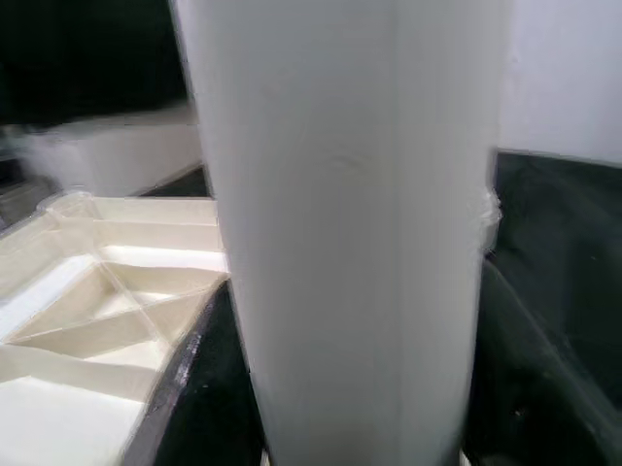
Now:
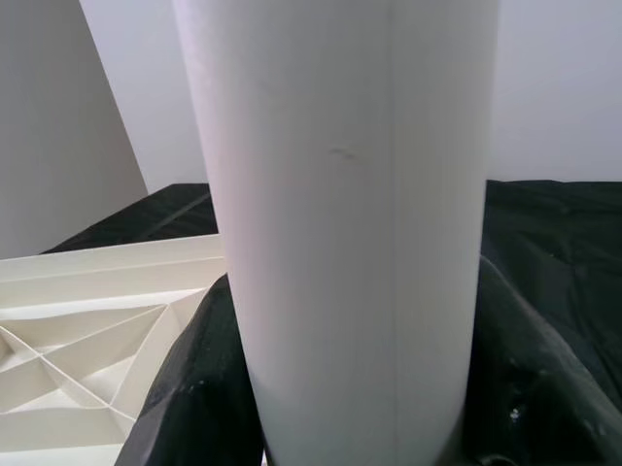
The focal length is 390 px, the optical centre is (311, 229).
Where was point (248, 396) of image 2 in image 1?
on the gripper
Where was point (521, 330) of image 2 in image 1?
on the gripper
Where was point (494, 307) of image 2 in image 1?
on the gripper
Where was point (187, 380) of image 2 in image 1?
on the gripper
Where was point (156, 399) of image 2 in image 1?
on the gripper
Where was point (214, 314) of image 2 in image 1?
on the gripper
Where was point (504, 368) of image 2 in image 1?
on the gripper
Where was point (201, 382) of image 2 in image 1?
on the gripper
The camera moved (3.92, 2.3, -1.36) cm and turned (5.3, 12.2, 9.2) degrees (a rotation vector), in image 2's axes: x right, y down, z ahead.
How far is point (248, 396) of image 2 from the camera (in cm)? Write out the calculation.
Same point in image 1: it moves with the camera, so can't triangulate
Estimated depth ≈ 6.1 cm
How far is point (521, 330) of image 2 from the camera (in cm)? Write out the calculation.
Same point in image 1: it moves with the camera, so can't triangulate
Estimated depth ≈ 5.8 cm
